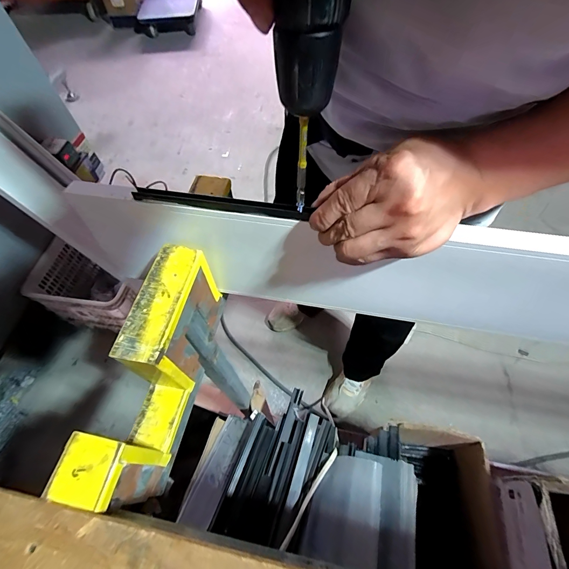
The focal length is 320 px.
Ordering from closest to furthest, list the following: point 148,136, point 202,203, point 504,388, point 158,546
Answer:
point 158,546
point 202,203
point 504,388
point 148,136

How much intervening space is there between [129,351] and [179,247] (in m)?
0.112

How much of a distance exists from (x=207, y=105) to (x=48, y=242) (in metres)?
1.356

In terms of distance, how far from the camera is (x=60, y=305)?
3.602 feet

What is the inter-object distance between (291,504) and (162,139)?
6.689ft

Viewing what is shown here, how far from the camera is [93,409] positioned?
3.682 feet

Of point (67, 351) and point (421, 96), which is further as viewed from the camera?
point (67, 351)

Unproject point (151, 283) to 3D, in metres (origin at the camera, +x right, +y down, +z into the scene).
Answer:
(-0.128, -0.001, 0.309)

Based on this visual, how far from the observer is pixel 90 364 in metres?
1.222

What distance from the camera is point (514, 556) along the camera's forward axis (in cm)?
56.3

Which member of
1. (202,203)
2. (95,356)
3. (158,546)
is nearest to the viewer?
(158,546)

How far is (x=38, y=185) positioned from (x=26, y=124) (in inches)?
19.61

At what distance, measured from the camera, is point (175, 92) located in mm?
2195

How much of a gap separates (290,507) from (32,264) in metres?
1.160

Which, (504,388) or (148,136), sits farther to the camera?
(148,136)

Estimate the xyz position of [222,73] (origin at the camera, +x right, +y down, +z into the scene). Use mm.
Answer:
(-420, -1441, 2188)

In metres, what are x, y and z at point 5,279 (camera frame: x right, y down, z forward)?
(-0.932, -0.017, 1.073)

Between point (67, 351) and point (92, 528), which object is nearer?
point (92, 528)

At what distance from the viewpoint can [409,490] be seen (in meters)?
0.558

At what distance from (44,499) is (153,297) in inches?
6.39

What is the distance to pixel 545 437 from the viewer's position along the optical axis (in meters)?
1.025

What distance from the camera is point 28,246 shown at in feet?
3.698

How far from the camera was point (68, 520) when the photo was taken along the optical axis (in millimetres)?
207
